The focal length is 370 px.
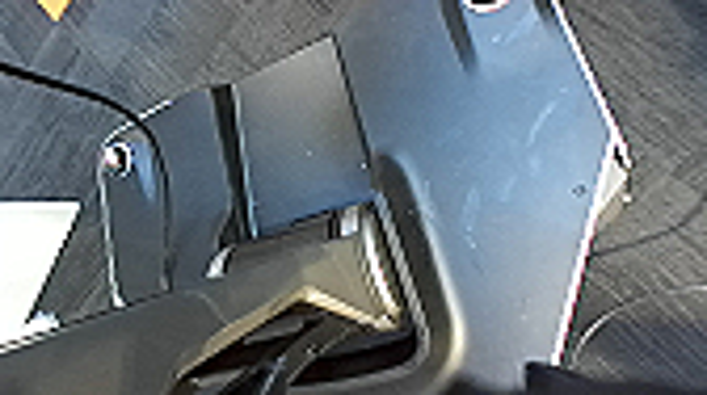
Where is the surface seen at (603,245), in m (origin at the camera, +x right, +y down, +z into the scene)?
(0.397, 0.069, 0.557)

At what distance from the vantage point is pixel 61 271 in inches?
37.48

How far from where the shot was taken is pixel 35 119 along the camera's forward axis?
99.0cm

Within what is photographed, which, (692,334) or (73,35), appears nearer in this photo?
(692,334)

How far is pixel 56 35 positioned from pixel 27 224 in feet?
1.784

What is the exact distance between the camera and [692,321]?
20.39 inches

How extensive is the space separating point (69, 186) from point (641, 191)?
4.005 feet

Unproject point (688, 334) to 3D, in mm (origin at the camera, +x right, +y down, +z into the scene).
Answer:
(491, 190, 519)

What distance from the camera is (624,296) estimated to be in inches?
21.54

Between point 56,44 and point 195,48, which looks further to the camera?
point 56,44

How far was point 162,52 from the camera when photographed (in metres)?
0.849

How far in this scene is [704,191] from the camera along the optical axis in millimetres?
513

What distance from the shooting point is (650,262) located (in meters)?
0.536

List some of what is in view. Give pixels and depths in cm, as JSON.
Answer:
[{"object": "dark carpet", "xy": [654, 128], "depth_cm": 53.1}]

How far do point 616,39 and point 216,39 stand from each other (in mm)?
738

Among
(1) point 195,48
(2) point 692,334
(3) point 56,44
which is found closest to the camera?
(2) point 692,334

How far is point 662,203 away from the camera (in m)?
0.530

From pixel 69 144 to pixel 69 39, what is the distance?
0.275m
